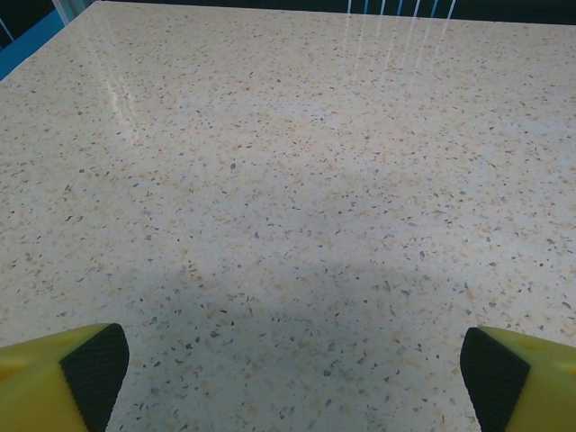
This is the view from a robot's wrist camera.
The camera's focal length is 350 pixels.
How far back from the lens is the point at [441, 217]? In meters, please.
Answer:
0.204
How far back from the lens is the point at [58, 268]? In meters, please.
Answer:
0.185
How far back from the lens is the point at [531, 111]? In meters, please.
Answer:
0.265
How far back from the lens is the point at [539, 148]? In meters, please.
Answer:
0.239
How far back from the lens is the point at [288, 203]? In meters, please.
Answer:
0.212
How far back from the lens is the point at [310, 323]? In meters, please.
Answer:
0.165
